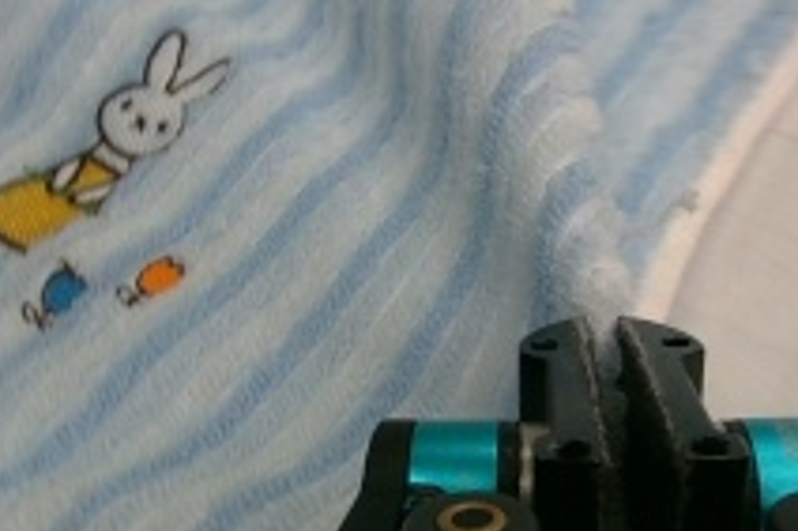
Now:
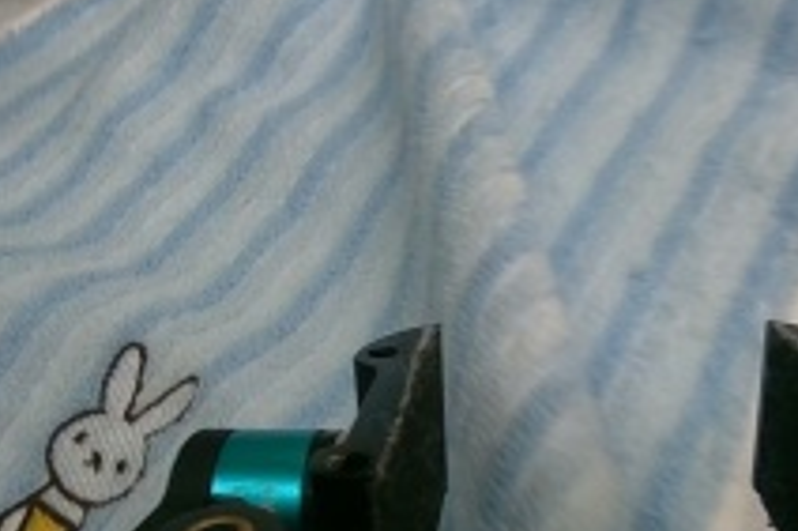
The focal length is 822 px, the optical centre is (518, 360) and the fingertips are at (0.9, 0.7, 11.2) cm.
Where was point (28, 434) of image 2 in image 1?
[81, 101]
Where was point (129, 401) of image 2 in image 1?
[170, 76]
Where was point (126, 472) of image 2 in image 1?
[166, 131]
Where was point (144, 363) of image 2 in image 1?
[184, 46]
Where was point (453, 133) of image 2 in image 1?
out of view
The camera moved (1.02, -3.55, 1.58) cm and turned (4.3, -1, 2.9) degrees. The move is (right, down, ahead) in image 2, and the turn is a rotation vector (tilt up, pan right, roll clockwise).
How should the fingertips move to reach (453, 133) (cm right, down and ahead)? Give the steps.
Same point in image 1: out of view, so can't triangulate
Depth by eye: about 17.8 cm
Right of the camera = (x - centre x) * depth / focal length = (453 - 518) * 17.8 / 822 = -1.4 cm
Down from the camera = (y - centre y) * depth / focal length = (133 - 360) * 17.8 / 822 = -4.9 cm
Offset = (right, down, depth) - fingertips = (-1.4, -4.9, 17.8) - (0.9, 0.7, 11.2) = (-2.3, -5.6, 6.6) cm
If I closed now, would that point be between the fingertips? no
